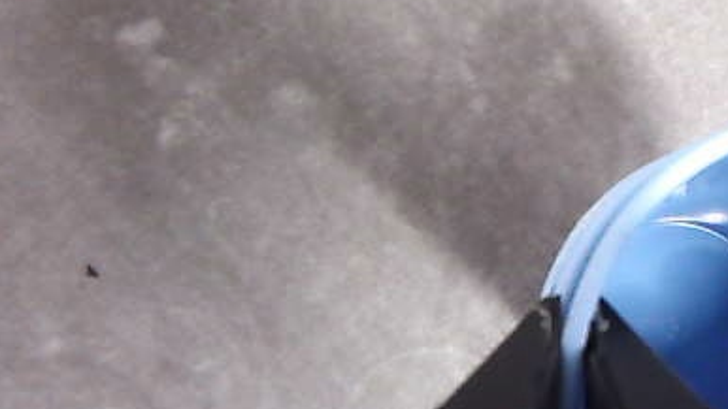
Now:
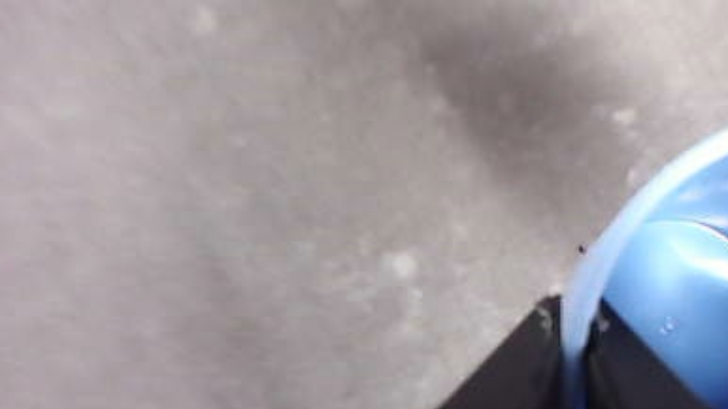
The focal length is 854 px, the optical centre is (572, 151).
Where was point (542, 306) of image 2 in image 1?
on the gripper
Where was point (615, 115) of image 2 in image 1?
[125, 35]
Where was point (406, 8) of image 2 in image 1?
out of view
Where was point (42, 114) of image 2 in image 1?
out of view
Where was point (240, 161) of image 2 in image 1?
out of view
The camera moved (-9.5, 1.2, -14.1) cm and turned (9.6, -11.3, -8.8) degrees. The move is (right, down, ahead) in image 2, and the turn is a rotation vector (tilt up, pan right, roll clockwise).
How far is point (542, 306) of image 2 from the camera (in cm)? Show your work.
Match in image 1: it moves with the camera, so can't triangulate
Depth by eye ≈ 12.6 cm
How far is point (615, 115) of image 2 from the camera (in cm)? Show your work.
Match in image 1: (125, 35)
Lens distortion: small
With the camera's turn undone = (125, 35) rotated by (-9.6, 11.3, 8.8) degrees = (336, 133)
Disparity in x = 336 − 615 = -279 px
Pixels from centre = 336 − 572 = -236 px
Depth = (focal length × move right − pixels from centre × move ahead) ÷ disparity = (854 × (-9.5) − (-236) × (-14.1)) ÷ (-279) = (-8113 − 3327.6) ÷ (-279) = -11440.6 ÷ (-279) = 41.0 cm
